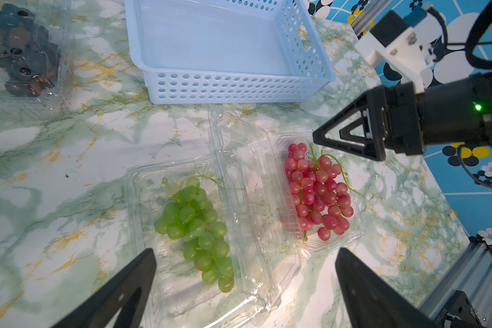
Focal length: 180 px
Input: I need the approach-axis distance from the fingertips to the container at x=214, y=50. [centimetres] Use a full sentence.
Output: To be level with the container at x=214, y=50, the gripper must still advance 35.3 cm.
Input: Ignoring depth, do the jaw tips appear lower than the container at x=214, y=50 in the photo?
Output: Yes.
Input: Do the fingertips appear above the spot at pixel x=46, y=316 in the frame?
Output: Yes.
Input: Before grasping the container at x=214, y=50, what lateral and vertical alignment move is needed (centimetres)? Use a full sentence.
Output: The lateral and vertical move bringing the gripper in line with the container at x=214, y=50 is 5.5 cm to the left and 9.3 cm up.
